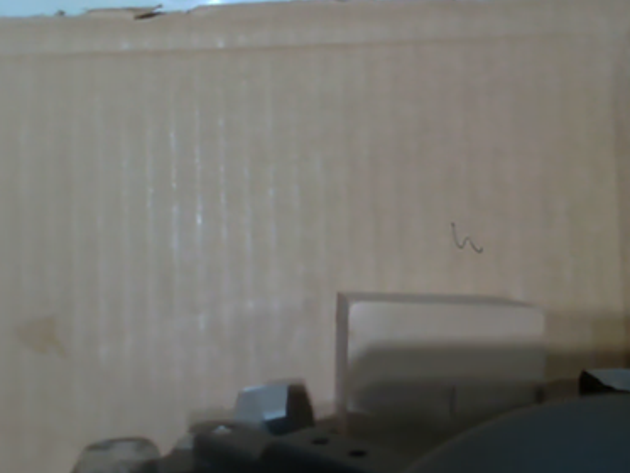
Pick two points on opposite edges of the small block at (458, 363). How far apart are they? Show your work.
Real span ≈ 5.8 cm
Opposite edges: (337, 360), (546, 366)
Apparent span = √((546 − 337)² + (366 − 360)²) = 209 px
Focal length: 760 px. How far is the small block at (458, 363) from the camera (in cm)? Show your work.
Depth = focal length × real span / apparent span = 760 × 5.8 / 209 = 21.1 cm
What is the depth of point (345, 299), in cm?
23.2
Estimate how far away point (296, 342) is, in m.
0.245
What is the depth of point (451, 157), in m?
0.250
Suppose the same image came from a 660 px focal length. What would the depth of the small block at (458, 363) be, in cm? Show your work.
Depth = focal length × real span / apparent span = 660 × 5.8 / 209 = 18.3 cm
